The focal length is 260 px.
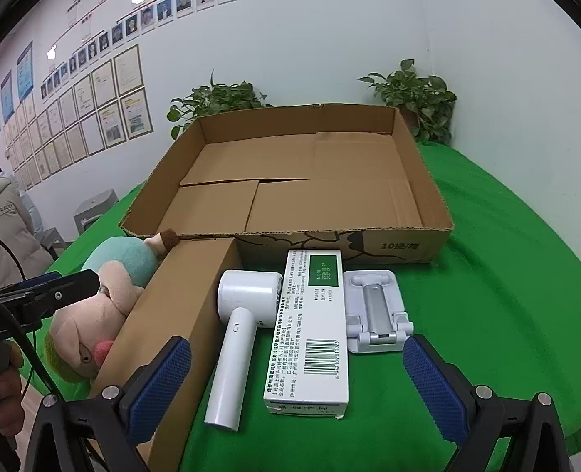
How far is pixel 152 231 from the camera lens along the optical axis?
41.3 cm

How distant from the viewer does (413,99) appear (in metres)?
1.028

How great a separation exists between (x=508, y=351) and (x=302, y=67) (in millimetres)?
1505

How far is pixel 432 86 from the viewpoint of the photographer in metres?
1.002

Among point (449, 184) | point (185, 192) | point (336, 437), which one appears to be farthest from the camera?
point (449, 184)

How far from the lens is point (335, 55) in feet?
3.793

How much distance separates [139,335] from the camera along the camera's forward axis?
212 mm

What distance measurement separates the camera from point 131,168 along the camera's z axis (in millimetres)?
1798

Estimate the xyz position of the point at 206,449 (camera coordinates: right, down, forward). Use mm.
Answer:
(-86, 207, 180)

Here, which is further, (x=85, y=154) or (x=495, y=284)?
(x=85, y=154)

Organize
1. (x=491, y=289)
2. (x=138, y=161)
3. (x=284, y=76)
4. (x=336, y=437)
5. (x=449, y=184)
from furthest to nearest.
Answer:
(x=138, y=161)
(x=284, y=76)
(x=449, y=184)
(x=491, y=289)
(x=336, y=437)

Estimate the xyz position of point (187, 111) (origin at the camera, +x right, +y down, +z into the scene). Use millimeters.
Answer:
(-640, -793, 1400)

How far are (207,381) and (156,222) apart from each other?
308 mm

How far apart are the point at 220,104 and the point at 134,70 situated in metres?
0.891

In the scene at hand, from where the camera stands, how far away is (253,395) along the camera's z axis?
23.2cm

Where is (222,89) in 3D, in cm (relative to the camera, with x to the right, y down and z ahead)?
(-39.1, -85.5, 129.0)

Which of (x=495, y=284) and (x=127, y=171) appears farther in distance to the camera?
(x=127, y=171)

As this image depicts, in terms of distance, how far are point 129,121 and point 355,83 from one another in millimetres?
1615

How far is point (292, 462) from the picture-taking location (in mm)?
169

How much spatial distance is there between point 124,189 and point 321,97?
1.768 m

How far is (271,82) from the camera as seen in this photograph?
131.2cm

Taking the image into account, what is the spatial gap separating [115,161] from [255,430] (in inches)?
90.98

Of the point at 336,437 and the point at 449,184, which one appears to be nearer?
the point at 336,437
